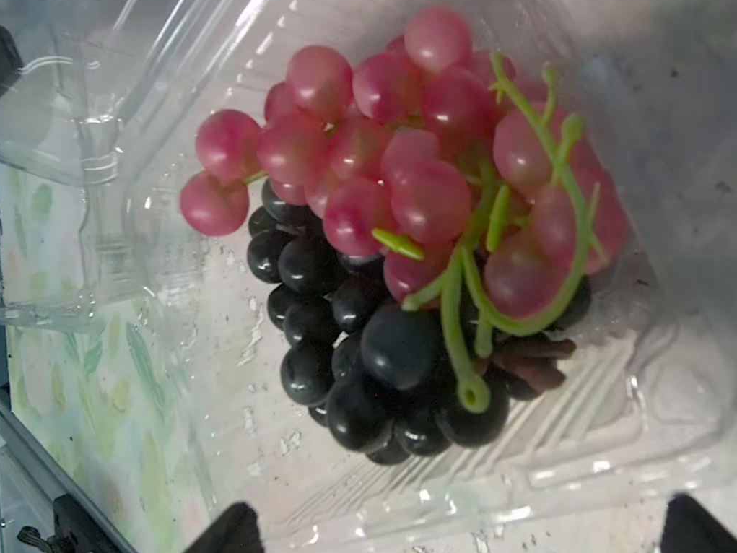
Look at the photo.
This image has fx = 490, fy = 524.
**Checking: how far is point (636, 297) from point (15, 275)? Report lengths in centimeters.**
53.9 cm

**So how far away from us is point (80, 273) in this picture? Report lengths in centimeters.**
39.0 cm

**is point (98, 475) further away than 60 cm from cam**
no

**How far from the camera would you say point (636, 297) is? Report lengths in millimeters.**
125 mm

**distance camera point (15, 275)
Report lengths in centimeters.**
49.9 cm

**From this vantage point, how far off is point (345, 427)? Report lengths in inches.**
5.3 in

